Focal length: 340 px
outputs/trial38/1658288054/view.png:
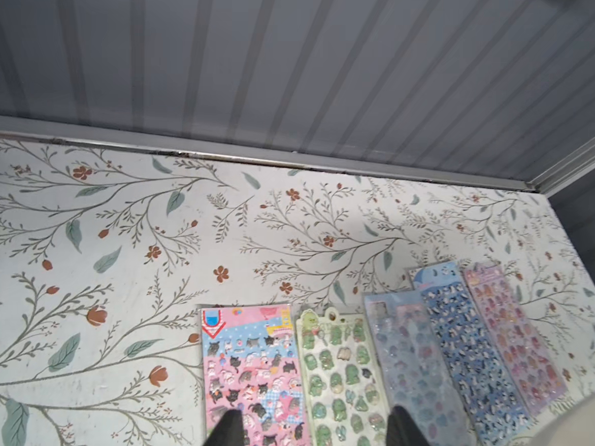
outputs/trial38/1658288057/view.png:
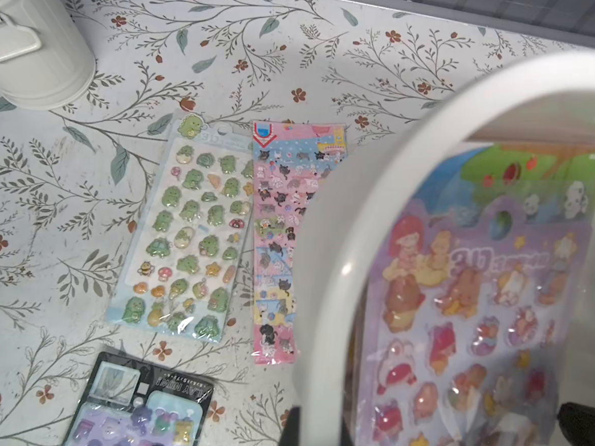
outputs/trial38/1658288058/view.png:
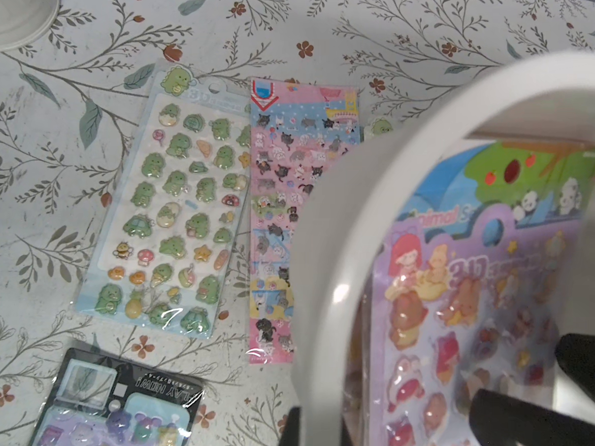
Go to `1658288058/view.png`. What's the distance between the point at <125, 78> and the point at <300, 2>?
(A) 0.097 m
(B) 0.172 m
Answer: B
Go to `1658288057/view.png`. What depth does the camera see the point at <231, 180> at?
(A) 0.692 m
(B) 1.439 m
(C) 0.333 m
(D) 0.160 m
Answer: C
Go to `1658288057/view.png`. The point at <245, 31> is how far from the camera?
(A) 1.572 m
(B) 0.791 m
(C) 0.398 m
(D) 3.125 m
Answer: C
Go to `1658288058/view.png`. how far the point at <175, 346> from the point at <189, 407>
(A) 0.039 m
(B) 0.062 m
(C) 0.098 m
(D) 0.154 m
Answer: A
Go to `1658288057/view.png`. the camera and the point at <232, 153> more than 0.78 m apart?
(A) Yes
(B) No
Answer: B
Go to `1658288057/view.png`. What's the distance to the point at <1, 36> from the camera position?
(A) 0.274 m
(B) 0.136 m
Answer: A
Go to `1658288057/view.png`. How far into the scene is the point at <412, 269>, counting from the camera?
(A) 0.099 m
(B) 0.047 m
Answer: A
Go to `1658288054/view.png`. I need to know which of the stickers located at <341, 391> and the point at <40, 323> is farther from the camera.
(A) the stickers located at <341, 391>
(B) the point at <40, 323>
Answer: A
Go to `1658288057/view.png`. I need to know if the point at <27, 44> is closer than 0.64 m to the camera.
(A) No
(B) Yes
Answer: B
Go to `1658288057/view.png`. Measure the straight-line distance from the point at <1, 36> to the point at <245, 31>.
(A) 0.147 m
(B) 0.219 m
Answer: B
